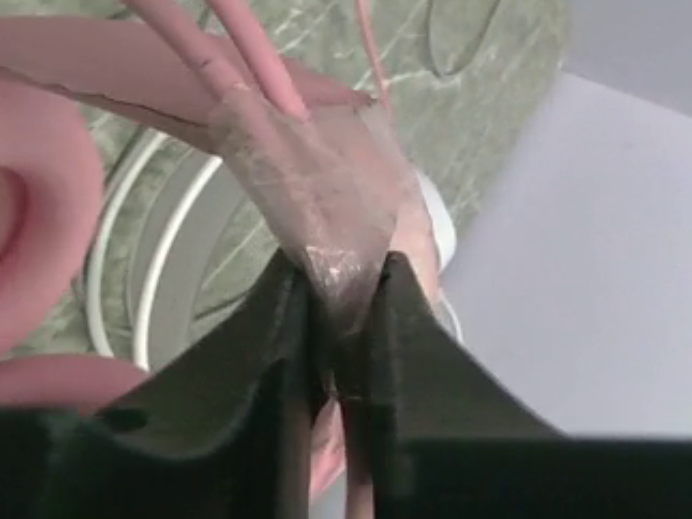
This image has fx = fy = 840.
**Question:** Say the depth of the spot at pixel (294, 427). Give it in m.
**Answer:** I'd estimate 0.098 m.

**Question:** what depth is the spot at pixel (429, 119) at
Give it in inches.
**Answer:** It's about 25.7 in away.

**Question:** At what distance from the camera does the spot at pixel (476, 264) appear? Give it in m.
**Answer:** It's about 0.966 m away.

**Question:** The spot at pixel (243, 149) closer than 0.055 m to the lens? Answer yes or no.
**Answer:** no

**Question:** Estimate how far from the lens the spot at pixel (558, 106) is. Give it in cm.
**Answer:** Close to 99.3 cm.

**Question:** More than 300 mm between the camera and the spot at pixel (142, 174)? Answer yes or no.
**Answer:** yes

